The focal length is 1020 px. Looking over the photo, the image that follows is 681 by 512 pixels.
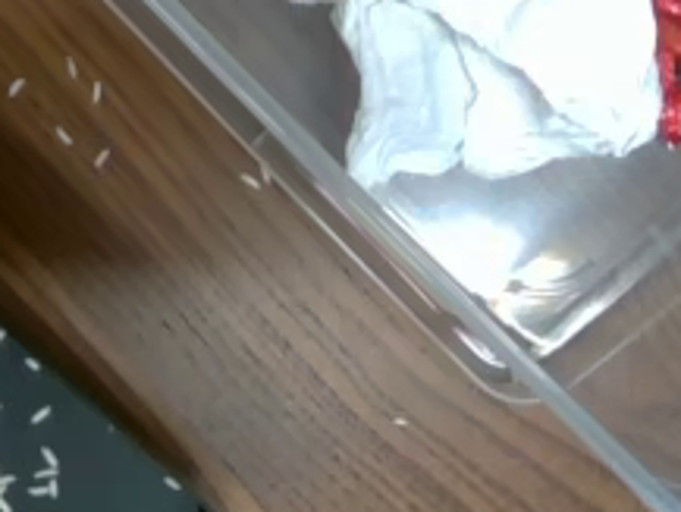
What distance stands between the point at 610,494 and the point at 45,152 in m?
0.205

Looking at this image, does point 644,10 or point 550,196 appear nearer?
point 644,10

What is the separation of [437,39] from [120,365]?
13.2 cm

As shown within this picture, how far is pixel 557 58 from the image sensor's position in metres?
0.263

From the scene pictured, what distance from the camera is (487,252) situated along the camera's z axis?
31.4 centimetres

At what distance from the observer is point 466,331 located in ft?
1.049

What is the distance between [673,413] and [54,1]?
22.7 centimetres

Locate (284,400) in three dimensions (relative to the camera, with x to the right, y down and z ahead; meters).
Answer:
(-0.018, 0.044, 0.313)

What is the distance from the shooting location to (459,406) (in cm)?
32.4

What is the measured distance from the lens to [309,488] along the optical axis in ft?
1.047

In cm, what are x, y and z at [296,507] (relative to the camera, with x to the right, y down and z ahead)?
(-1.5, 7.7, 31.9)

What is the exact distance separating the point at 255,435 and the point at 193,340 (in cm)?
3.5

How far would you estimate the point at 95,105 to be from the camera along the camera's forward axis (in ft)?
0.946

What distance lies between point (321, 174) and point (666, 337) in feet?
0.395

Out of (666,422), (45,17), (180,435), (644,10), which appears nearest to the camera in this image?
(644,10)

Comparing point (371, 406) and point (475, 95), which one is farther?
point (371, 406)

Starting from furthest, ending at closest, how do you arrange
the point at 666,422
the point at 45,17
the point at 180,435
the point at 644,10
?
the point at 666,422
the point at 180,435
the point at 45,17
the point at 644,10

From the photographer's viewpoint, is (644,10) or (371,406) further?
(371,406)

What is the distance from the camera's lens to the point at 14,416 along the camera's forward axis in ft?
0.966

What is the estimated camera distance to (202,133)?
0.970 feet

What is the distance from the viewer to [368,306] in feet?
1.028

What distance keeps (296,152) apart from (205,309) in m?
0.054

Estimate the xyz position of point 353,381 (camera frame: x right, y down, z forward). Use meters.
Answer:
(0.003, 0.038, 0.316)
